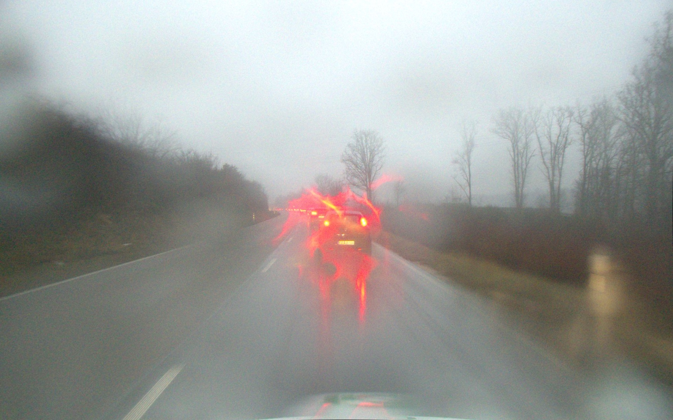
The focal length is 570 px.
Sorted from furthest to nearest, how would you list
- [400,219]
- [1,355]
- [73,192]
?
[400,219]
[73,192]
[1,355]

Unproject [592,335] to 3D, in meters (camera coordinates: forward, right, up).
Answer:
(6.77, 2.99, -1.47)

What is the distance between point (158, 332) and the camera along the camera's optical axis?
6942 millimetres

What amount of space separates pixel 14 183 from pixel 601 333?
1845cm

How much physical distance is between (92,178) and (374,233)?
15.4m

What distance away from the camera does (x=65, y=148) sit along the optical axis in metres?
23.0

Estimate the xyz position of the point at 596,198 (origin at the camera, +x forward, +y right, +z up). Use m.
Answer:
(6.88, 3.09, 0.10)

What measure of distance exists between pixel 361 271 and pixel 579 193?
10.2m

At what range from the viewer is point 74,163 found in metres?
24.4

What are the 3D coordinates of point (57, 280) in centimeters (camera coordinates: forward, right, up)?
(1181, -594, -147)

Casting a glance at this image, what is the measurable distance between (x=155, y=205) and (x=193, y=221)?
6.58m

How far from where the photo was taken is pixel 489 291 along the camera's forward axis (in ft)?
34.9

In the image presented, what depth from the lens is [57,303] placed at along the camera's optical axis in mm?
8969

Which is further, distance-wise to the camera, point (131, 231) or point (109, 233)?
point (131, 231)

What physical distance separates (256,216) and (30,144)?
35.9m

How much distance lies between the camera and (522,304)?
929 centimetres

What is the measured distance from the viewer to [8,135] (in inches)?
761

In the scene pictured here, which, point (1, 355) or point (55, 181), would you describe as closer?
point (1, 355)

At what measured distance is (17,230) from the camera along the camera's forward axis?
17.9 metres

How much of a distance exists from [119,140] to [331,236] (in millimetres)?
20263

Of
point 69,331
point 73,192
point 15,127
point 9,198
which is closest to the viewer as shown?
point 69,331

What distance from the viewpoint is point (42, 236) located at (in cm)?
1870
